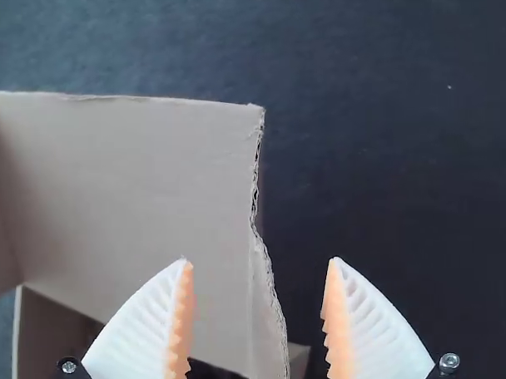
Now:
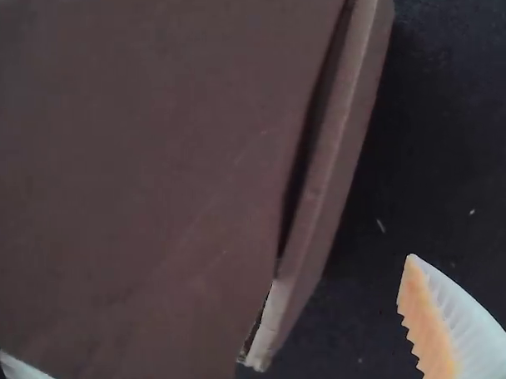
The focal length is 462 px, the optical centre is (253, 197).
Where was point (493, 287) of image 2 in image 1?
out of view
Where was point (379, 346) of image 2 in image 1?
out of view
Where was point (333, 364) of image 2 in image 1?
out of view
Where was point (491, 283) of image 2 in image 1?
out of view
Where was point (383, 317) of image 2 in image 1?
out of view
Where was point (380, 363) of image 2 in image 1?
out of view
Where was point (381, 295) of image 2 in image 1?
out of view
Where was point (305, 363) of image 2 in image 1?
out of view
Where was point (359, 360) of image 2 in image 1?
out of view
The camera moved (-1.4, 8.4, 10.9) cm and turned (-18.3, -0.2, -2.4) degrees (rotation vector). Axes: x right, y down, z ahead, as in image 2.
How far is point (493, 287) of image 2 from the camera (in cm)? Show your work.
Match in image 1: out of view, so can't triangulate
Depth: about 18.4 cm
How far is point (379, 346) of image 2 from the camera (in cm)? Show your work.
Match in image 1: out of view, so can't triangulate
Depth: about 20.6 cm
